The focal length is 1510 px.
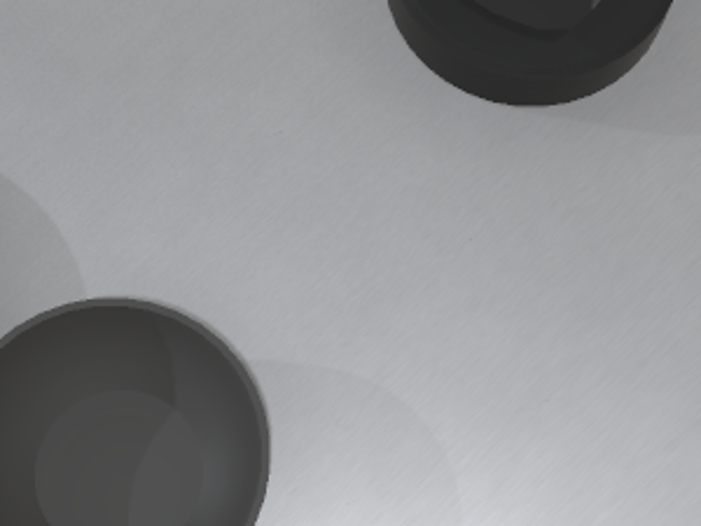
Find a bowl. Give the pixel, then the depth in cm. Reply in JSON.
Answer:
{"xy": [103, 461], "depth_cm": 56.3}

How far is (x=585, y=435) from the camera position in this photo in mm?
570

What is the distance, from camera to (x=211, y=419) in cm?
56.2

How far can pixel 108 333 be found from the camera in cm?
56.0

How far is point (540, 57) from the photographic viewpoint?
57.8 centimetres

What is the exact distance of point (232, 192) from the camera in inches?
23.56

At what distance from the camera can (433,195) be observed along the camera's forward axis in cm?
59.8
